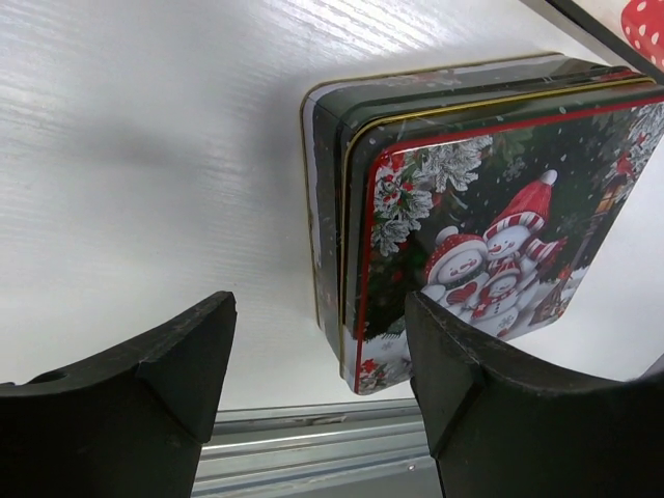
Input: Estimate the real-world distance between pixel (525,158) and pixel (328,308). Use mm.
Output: ~130 millimeters
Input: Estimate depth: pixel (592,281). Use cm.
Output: ~40.7 centimeters
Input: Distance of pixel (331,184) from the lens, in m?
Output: ~0.178 meters
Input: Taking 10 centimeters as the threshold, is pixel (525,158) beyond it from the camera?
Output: Yes
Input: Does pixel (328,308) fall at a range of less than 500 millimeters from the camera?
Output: Yes
